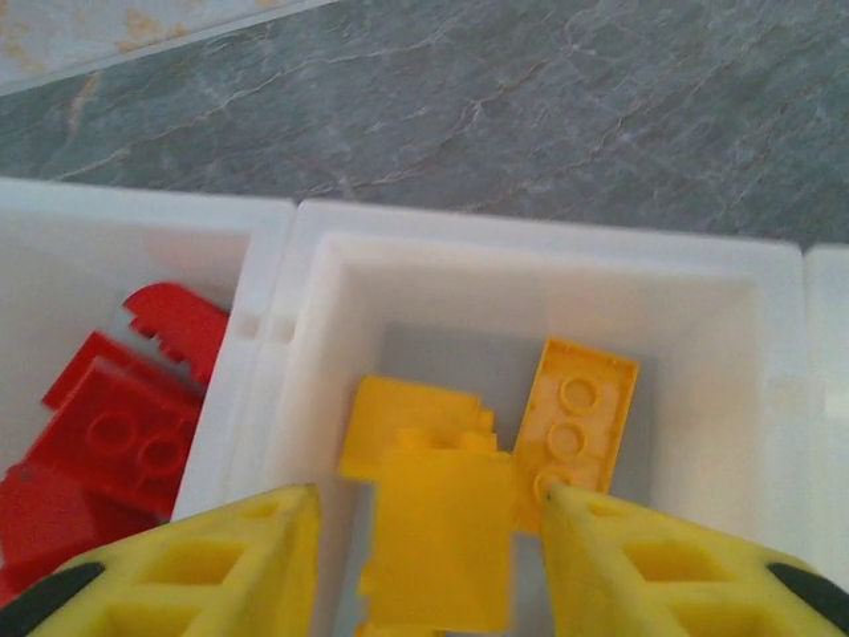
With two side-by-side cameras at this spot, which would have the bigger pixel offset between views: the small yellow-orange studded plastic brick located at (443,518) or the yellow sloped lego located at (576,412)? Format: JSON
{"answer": "the small yellow-orange studded plastic brick"}

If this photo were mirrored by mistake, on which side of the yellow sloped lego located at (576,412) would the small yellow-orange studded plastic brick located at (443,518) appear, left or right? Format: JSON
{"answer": "right"}

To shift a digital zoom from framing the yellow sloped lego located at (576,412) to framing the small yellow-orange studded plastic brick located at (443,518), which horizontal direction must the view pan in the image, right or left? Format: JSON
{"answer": "left"}

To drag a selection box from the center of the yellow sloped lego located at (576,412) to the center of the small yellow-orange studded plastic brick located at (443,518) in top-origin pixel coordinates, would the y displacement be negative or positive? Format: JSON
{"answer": "positive"}

